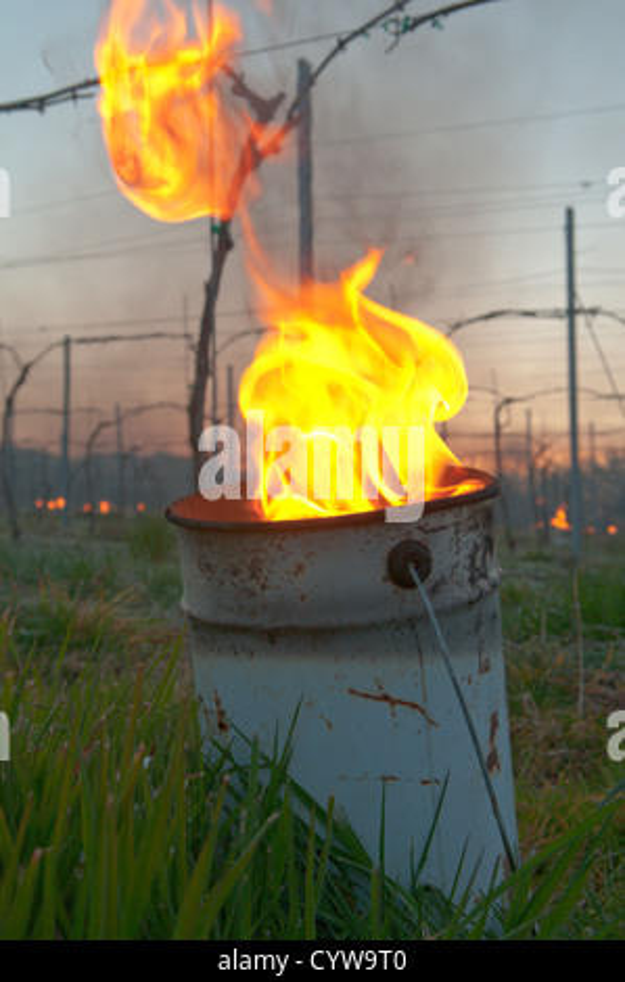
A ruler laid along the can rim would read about 28 centimeters.
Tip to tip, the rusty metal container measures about 40 centimeters.
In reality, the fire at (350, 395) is 22 centimeters wide.
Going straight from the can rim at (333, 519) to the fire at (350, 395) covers 22 centimeters.
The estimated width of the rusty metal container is 27 centimeters.
